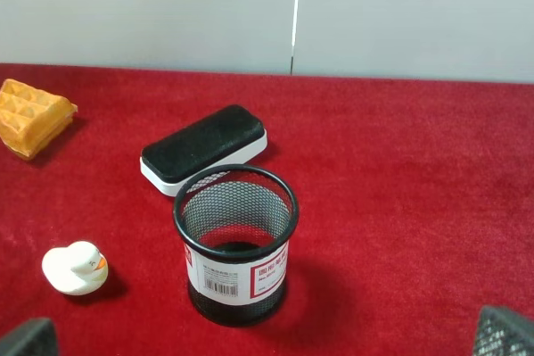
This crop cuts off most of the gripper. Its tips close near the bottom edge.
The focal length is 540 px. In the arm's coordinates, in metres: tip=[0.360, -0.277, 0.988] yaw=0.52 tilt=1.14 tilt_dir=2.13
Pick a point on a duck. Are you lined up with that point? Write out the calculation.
Duck: pixel (75, 268)
Where the gripper would land, going straight down: below the picture
Gap right in the picture ≈ -0.156 m
Gap up in the picture ≈ 0.199 m
Picture right, in the arm's axes = (cos(yaw), sin(yaw)) = (cos(0.52), sin(0.52)) = (0.868, 0.497)
Picture up, in the arm's axes = (-sin(yaw), cos(yaw)) = (-0.497, 0.868)
Move = gap right × picture right + gap up × picture up = -0.156 × (0.868, 0.497) + 0.199 × (-0.497, 0.868) = (-0.234, 0.095) m
Goal = tip + move = (0.360, -0.277) + (-0.234, 0.095) = (0.126, -0.182) m
Length of the move = √((-0.234)² + 0.095²) = 0.253 m
Lined up (within 0.02 m)? 0.253 ≥ 0.02, so no
